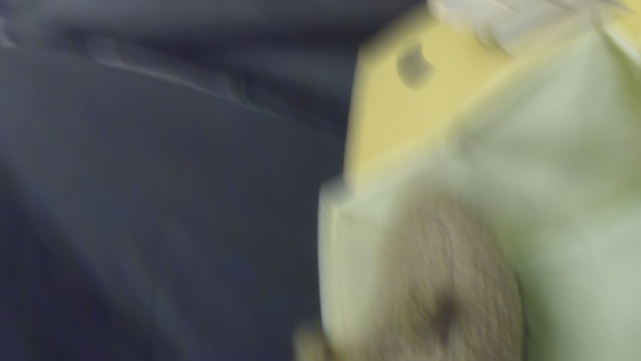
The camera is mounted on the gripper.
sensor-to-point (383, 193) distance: 8.7 inches.
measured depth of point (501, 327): 4.5 inches.
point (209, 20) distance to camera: 30.2 inches.
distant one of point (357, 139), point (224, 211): Point (224, 211).
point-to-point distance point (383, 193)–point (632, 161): 6.1 inches.
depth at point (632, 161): 6.8 inches.
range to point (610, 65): 5.0 inches.
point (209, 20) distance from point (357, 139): 19.8 inches.
